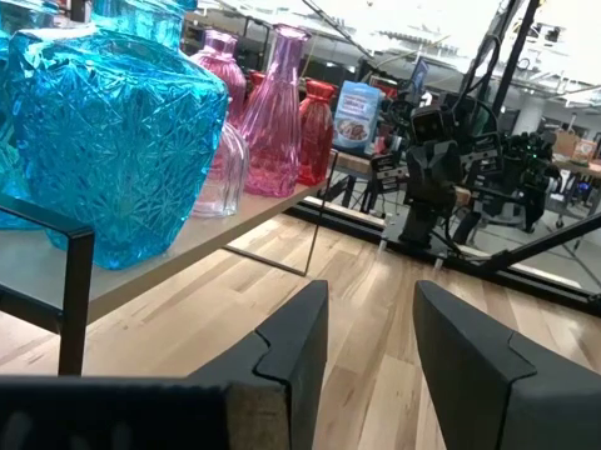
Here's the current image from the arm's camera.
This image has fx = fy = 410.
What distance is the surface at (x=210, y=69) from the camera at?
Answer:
37.2 centimetres.
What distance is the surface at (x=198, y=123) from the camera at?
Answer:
19.2 centimetres.
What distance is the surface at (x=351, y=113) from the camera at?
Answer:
199.4 centimetres.
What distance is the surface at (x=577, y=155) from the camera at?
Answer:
313.6 centimetres.
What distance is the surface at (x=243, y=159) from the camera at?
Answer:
30.8 centimetres.
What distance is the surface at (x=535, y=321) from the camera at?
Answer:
58.9 centimetres.
